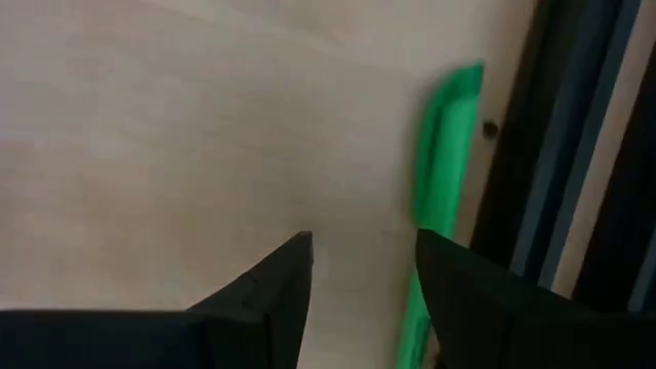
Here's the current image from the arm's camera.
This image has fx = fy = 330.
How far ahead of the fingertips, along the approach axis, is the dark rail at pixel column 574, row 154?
0.2 inches.
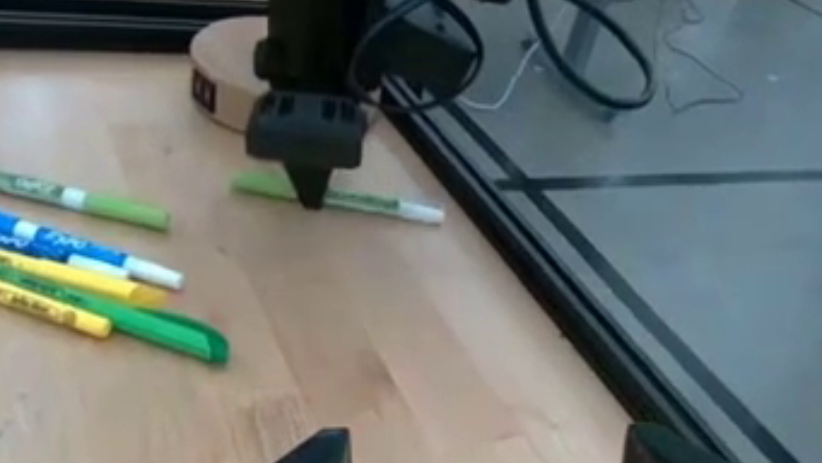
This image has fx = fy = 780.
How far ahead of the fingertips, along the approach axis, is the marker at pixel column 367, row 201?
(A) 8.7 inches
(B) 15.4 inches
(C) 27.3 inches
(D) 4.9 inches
B
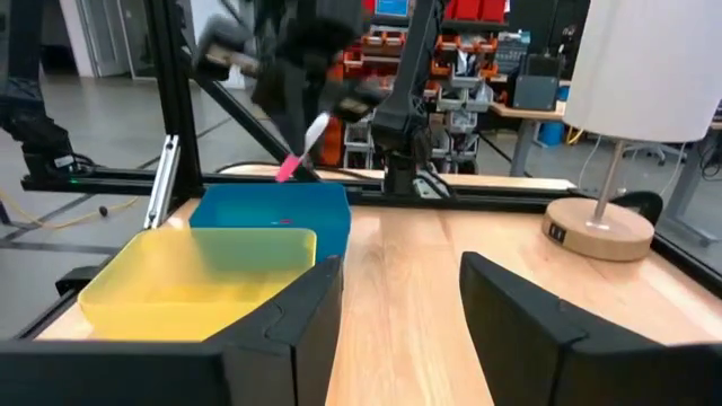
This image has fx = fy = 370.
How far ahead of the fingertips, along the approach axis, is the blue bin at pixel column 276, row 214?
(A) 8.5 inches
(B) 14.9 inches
B
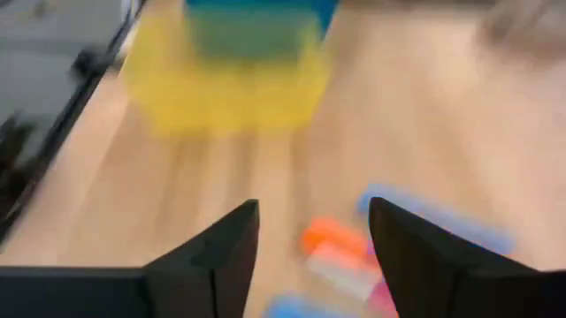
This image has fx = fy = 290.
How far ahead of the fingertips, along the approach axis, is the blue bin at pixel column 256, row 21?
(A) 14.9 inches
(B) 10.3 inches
B
